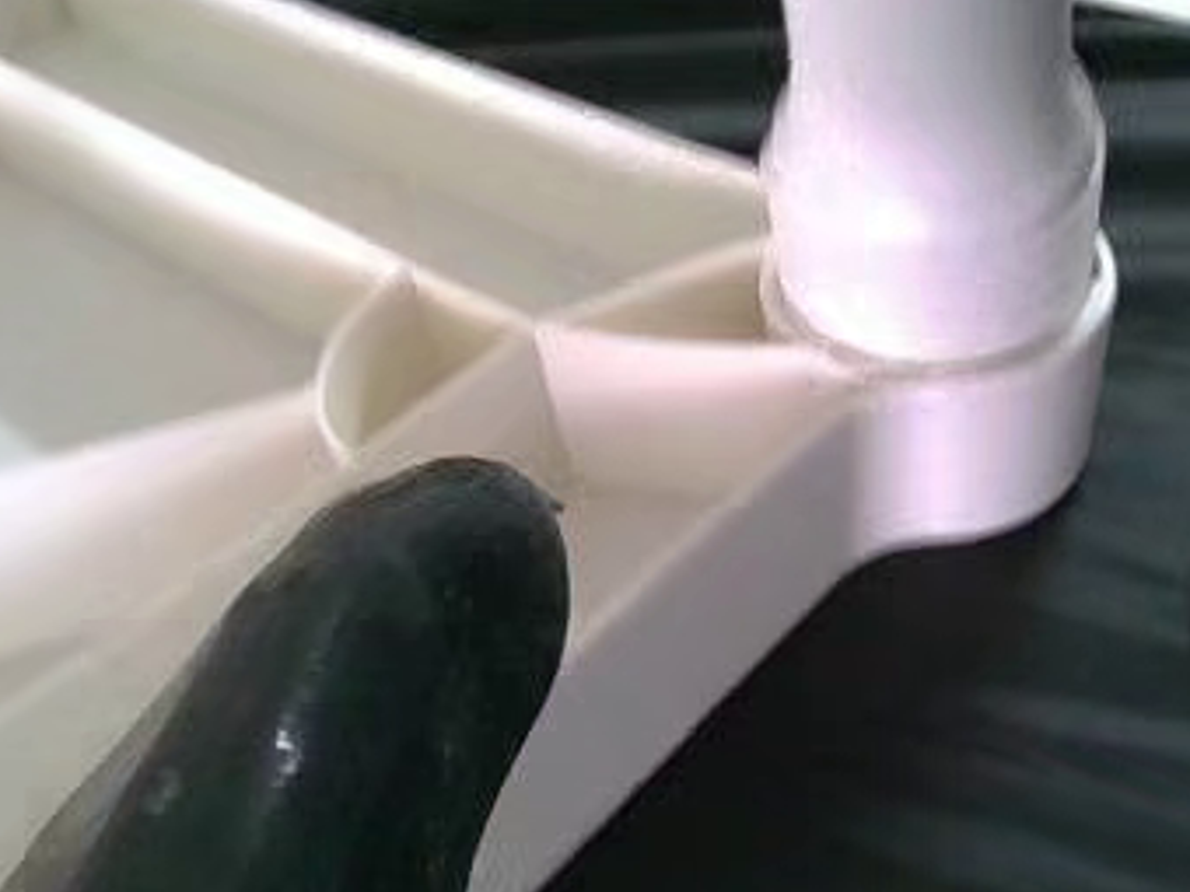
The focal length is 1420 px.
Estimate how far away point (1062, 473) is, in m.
0.232
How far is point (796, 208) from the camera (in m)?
0.198
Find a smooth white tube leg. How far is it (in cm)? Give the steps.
Position in the image: (936, 145)
Edge pixels: (791, 54), (1068, 52)
Size in the image = sqrt((1068 - 791)**2 + (54 - 52)**2) = 277 px
True size ~ 3.6 cm
Depth = focal length * true size / size in the image = 1420 * 3.6 / 277 = 18.5 cm
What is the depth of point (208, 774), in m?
0.061
